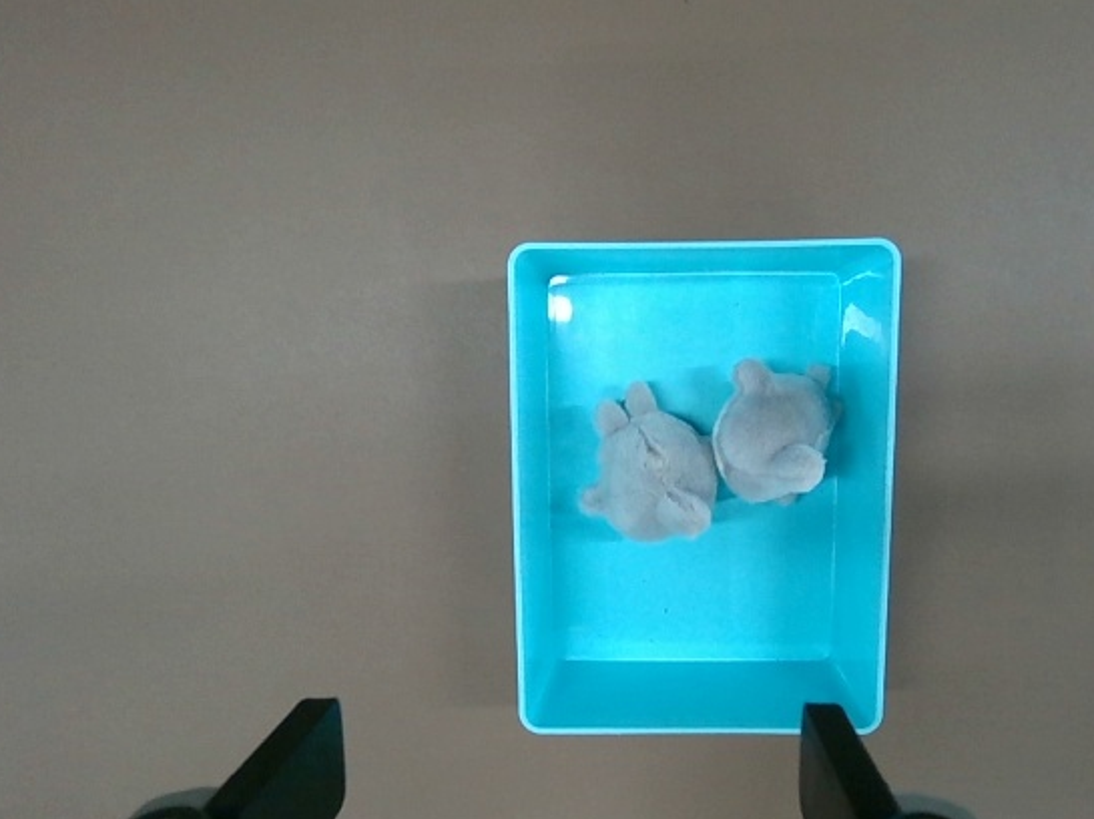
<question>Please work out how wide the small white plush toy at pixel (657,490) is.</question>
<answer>3.3 inches</answer>
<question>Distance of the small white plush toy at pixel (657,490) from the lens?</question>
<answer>20.7 inches</answer>
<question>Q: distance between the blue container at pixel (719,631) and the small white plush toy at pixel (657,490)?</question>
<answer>6.1 inches</answer>
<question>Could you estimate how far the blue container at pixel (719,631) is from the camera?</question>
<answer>24.2 inches</answer>
